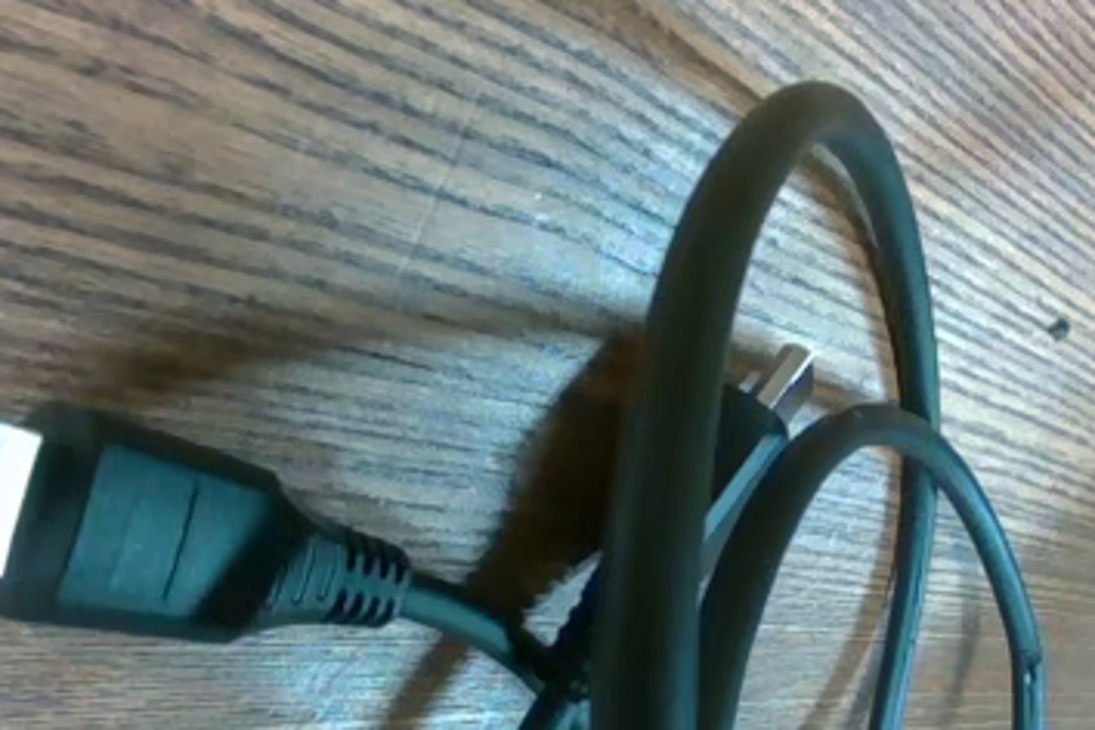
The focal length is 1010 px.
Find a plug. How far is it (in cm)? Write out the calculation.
Pixel: (112, 527)
Endpoints: (140, 631), (187, 445)
Apparent size = √((187 − 140)² + (631 − 445)²) = 192 px
Actual size ≈ 1.5 cm
Depth = focal length × actual size / apparent size = 1010 × 1.5 / 192 = 7.9 cm
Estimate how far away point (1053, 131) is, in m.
0.155
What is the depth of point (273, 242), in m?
0.090
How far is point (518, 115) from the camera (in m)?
0.099
